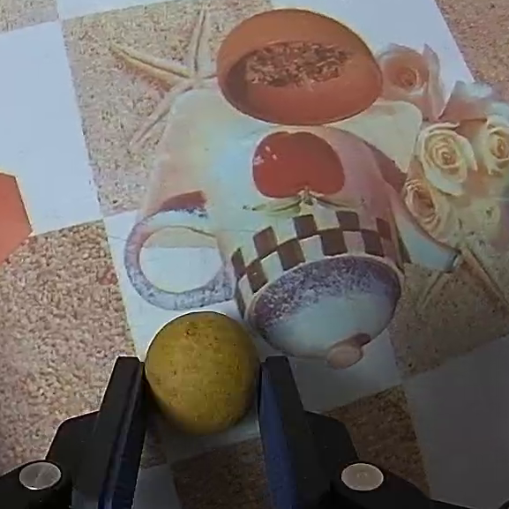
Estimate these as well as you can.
Measured across, the pale round fruit near <199, 364> comes to 2.3 cm.
From the viewpoint of this photo, the pale round fruit near <199, 364> is 10.6 cm away.
